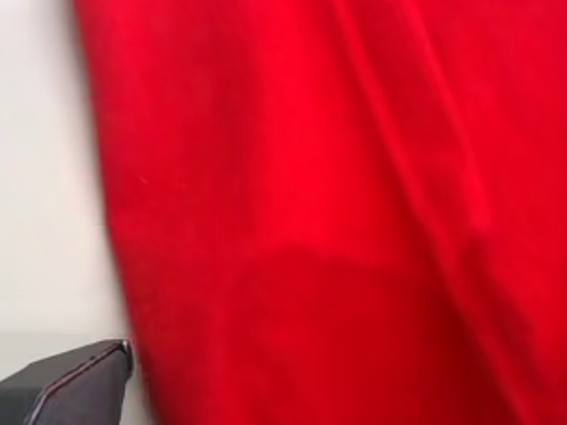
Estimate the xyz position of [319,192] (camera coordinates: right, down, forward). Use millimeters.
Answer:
(6, -3, 115)

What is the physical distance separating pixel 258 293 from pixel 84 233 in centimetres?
3.5

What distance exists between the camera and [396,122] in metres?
0.125

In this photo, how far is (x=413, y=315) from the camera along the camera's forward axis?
0.354ft

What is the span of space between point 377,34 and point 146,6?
4.0 centimetres

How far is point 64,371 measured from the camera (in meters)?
0.079

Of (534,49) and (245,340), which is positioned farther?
(534,49)

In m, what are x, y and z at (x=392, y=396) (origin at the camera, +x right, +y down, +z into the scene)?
(0.015, 0.026, 0.101)

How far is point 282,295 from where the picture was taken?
10.4cm

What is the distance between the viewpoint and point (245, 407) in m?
0.094

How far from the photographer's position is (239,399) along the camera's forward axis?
94 millimetres

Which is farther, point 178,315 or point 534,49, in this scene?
point 534,49

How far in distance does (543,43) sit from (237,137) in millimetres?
71

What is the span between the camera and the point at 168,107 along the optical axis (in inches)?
4.65

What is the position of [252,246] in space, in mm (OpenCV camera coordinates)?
(-4, 5, 105)

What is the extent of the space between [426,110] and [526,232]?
0.026 meters

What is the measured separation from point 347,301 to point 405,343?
0.011 meters

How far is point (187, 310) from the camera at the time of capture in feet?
0.327

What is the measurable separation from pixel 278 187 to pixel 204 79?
0.023 meters

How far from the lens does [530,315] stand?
11.0 centimetres

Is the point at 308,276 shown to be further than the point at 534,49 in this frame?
No
